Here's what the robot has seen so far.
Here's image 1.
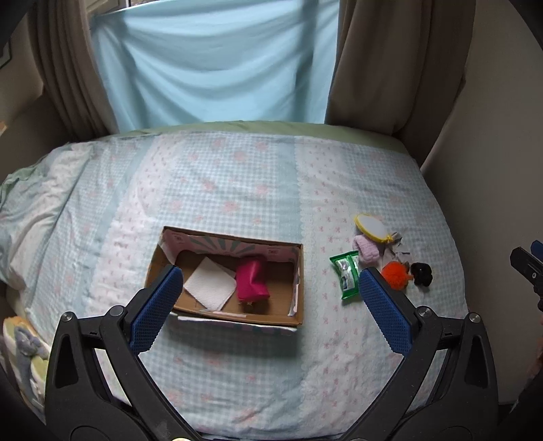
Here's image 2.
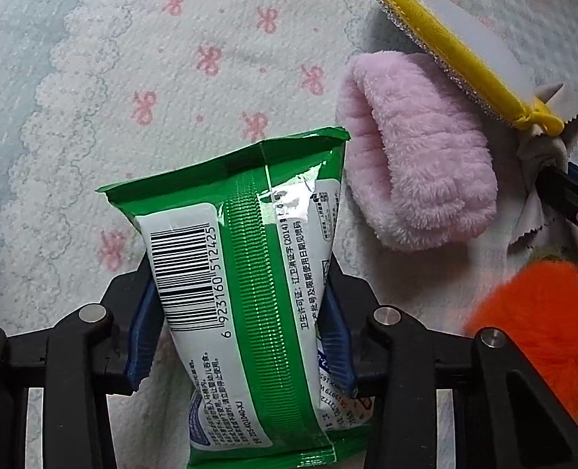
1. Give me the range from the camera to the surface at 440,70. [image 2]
0.125 m
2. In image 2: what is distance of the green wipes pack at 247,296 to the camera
0.089 m
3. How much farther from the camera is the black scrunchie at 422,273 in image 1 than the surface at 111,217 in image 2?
0.304 m
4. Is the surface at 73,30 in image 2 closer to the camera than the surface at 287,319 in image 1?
Yes
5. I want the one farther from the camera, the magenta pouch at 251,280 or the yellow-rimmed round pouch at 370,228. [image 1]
The yellow-rimmed round pouch
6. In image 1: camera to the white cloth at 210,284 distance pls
0.453 m
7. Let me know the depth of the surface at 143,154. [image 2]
0.136 m
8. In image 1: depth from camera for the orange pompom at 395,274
0.422 m
